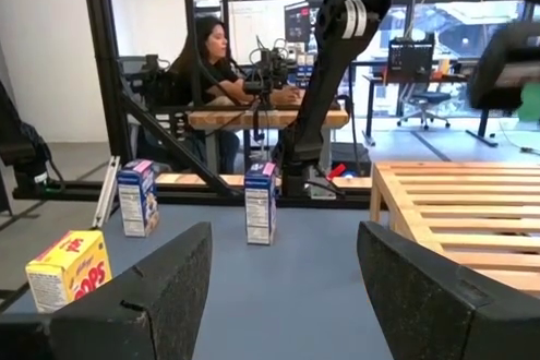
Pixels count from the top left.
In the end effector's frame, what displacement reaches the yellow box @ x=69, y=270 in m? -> Left: 0.191 metres / down: 0.144 metres / forward: 0.186 metres.
